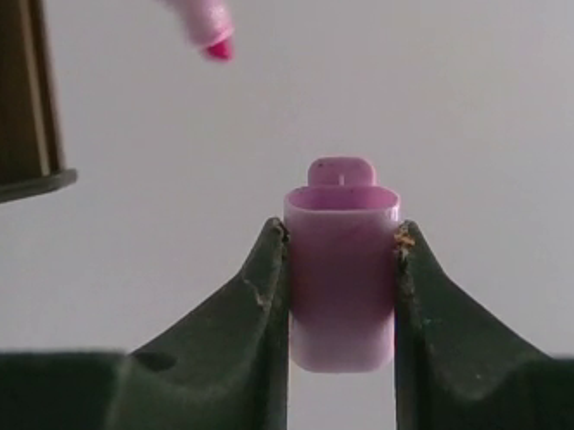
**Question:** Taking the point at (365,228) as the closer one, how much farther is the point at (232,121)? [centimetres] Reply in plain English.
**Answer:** Close to 53.3 centimetres.

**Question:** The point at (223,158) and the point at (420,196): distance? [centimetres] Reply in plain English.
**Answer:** It comes to 20.0 centimetres.

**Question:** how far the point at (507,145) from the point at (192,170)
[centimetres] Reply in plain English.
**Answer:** Approximately 32.0 centimetres.

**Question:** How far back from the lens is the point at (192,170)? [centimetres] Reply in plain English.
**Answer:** The point at (192,170) sits about 66.6 centimetres away.

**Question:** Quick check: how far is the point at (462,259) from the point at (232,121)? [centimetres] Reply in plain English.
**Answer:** 27.0 centimetres

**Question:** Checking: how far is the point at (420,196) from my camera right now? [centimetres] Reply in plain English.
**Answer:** 68.1 centimetres, roughly.

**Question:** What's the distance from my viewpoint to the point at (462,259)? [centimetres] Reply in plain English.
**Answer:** It's roughly 68.7 centimetres from the lens.

